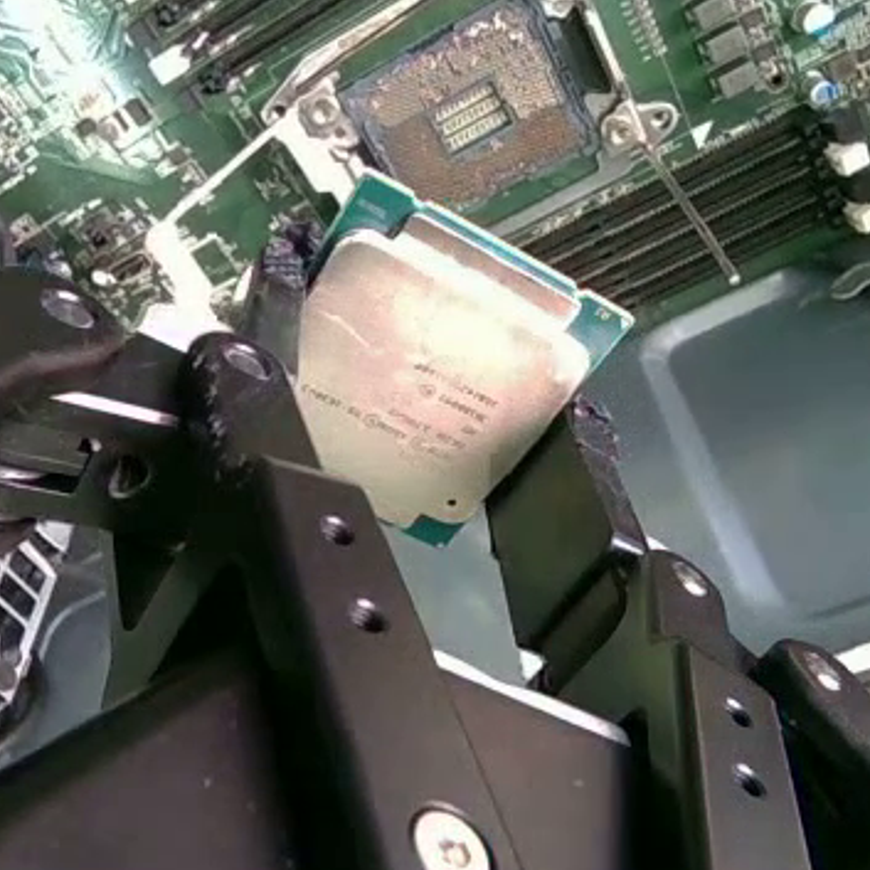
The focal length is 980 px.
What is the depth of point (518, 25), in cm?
26.2
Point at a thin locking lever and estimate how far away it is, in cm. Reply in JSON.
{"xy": [688, 213], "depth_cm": 29.2}
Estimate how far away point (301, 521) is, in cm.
8.6
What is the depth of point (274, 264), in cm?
14.2
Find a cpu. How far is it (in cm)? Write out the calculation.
Location: (430, 388)
Opposite edges: (303, 299), (540, 435)
Apparent size = √((540 − 303)² + (435 − 299)²) = 273 px
Actual size ≈ 4.2 cm
Distance = focal length × actual size ÷ apparent size = 980 × 4.2 ÷ 273 = 15.1 cm
